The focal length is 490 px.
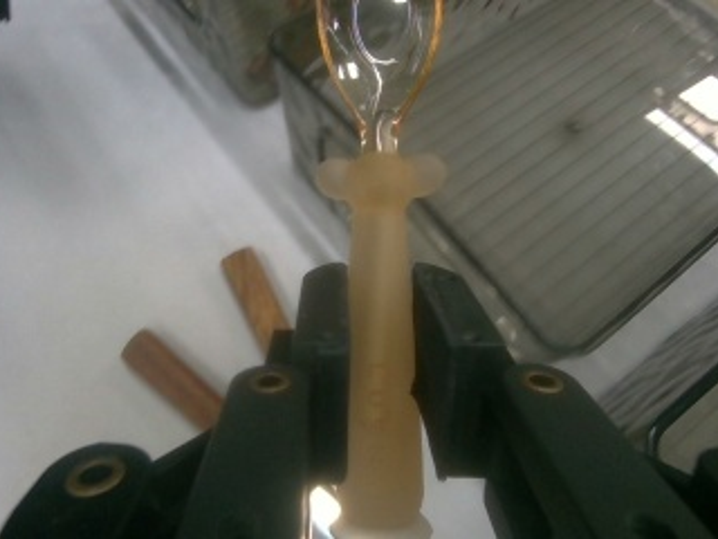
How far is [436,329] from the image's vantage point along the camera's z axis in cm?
7.8

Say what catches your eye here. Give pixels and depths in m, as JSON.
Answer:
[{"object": "spoon", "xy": [378, 279], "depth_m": 0.082}]

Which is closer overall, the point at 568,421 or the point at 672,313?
the point at 568,421

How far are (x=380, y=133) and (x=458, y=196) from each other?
15.9 centimetres

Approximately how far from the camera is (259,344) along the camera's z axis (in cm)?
21.2

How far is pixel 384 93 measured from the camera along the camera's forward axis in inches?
3.56

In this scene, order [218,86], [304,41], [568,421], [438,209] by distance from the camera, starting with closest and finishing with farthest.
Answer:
[568,421] < [304,41] < [438,209] < [218,86]

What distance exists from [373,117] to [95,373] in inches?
7.09

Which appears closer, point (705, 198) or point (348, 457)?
point (348, 457)

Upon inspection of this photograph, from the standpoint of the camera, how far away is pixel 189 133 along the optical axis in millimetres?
254

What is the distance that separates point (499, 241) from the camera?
233 mm

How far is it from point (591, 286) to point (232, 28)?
7.78 inches

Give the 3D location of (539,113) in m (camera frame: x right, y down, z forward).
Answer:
(0.095, -0.083, 0.262)

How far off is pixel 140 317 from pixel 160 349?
0.025 meters

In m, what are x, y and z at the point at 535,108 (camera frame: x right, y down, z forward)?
(0.093, -0.085, 0.263)

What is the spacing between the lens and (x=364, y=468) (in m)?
0.083

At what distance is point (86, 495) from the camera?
53 millimetres

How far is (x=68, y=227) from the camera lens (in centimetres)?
23.2
